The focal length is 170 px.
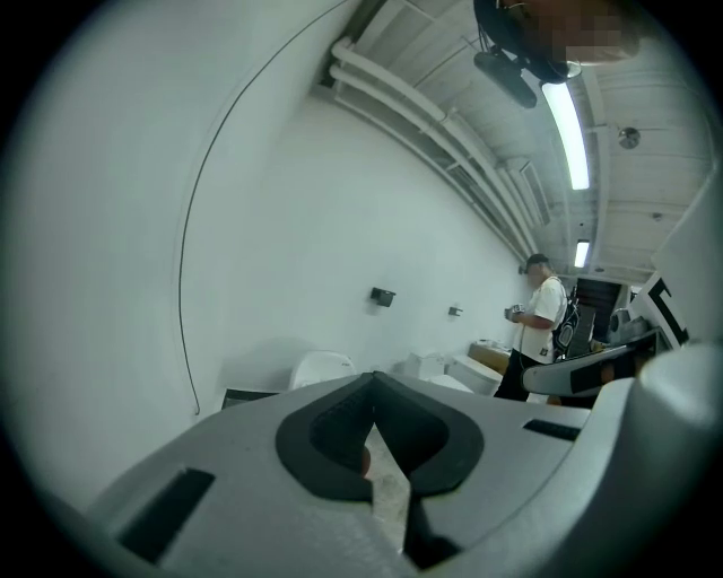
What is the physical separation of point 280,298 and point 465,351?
262.5 cm

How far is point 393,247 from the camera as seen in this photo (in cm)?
145.4

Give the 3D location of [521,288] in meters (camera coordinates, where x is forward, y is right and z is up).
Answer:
(3.340, 3.711, 0.001)

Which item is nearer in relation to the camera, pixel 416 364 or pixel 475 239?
pixel 416 364

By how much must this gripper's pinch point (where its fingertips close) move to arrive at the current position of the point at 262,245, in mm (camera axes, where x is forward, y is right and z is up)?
(872, -682, 330)

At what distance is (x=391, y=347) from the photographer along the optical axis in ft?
5.290

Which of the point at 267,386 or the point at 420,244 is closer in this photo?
the point at 267,386

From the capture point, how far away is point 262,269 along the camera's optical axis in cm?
100.7

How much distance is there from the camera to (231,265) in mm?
909

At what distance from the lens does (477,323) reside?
238.2cm

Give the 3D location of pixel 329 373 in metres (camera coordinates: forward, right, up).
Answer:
(1.016, -0.246, -0.542)

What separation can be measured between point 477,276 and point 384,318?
1593 millimetres

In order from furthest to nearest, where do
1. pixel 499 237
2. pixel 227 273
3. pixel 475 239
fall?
pixel 499 237 > pixel 475 239 > pixel 227 273

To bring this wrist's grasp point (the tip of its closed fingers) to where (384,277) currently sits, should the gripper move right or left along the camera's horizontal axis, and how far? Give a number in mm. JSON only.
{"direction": "right", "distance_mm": 135}

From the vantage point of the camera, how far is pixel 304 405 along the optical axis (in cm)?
6.4

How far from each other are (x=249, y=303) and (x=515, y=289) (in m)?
4.567

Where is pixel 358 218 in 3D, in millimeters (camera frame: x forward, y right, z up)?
(1265, -71, 541)

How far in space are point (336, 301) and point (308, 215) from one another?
2.164 feet

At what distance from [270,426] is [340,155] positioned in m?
1.513

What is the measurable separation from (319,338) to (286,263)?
0.605 metres

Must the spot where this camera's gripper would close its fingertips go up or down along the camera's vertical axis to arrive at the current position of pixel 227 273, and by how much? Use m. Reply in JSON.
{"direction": "up", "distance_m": 0.145}

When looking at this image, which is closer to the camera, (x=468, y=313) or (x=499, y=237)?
(x=468, y=313)

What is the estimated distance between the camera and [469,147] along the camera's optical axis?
1.120 m

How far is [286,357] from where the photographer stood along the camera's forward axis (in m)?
1.162

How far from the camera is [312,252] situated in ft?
3.759

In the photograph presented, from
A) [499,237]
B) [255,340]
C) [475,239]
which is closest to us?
[255,340]

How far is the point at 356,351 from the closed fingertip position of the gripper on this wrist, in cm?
141.9
